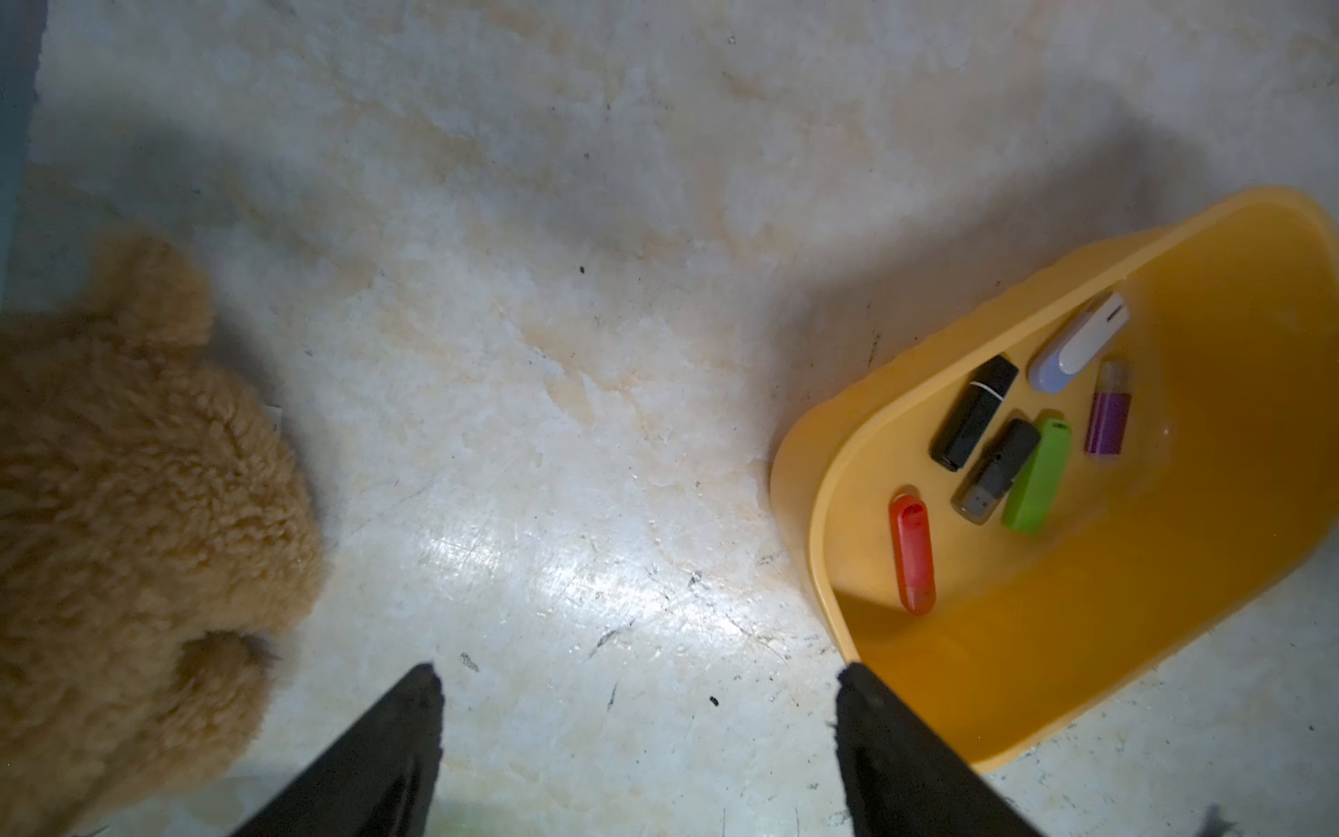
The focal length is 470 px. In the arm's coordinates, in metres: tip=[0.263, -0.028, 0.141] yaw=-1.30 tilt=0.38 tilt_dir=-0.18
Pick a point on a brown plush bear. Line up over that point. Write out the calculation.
Brown plush bear: at (160, 538)
Going straight down, the gripper lands at: (605, 497)
Error right in the picture ≈ -0.133 m
Error up in the picture ≈ 0.013 m, ignoring height (the point only appears below the landing spot because of the viewpoint)
Picture right, in the arm's axes = (cos(yaw), sin(yaw)) = (cos(-1.30), sin(-1.30)) = (0.267, -0.964)
Picture up, in the arm's axes = (-sin(yaw), cos(yaw)) = (0.964, 0.267)
Move = error right × picture right + error up × picture up = -0.133 × (0.267, -0.964) + 0.013 × (0.964, 0.267) = (-0.023, 0.132) m
Goal = tip + move = (0.263, -0.028) + (-0.023, 0.132) = (0.240, 0.104) m
Distance to move = √((-0.023)² + 0.132²) = 0.134 m
Already lined up (within 0.02 m)? 0.134 ≥ 0.02, so no
